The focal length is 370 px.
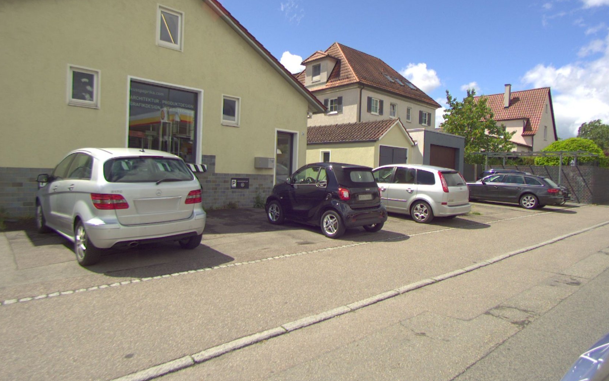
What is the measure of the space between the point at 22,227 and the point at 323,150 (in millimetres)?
13459

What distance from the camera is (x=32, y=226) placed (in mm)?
7325

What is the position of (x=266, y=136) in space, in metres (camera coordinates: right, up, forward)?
(-1.28, 1.73, 12.15)

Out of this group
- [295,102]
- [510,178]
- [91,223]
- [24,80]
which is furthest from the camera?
[510,178]

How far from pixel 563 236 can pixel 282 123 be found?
868 centimetres

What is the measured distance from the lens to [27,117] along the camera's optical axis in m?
7.80

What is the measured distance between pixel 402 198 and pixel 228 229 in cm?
526

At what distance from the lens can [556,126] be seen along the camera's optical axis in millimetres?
40950

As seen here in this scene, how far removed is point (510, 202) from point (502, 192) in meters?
1.11

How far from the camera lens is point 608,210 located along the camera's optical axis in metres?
16.2

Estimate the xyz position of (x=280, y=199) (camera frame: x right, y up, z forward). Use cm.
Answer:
(-57, -21, 887)

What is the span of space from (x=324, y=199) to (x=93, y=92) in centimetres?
601

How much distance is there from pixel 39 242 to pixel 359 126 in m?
14.5

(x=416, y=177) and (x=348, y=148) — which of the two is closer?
(x=416, y=177)

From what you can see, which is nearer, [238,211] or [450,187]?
[450,187]

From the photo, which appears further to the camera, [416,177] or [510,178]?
[510,178]

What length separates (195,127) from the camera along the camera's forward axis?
35.0 ft

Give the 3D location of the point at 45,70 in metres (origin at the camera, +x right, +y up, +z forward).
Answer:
(-5.77, 2.57, 7.95)

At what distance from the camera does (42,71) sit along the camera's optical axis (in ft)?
25.9

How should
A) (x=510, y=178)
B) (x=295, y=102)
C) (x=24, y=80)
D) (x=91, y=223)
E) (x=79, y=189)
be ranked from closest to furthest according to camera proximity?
(x=91, y=223) → (x=79, y=189) → (x=24, y=80) → (x=295, y=102) → (x=510, y=178)

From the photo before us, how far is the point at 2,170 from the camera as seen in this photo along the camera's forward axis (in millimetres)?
7582

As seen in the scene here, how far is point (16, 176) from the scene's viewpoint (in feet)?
25.4

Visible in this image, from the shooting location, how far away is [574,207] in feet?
53.8
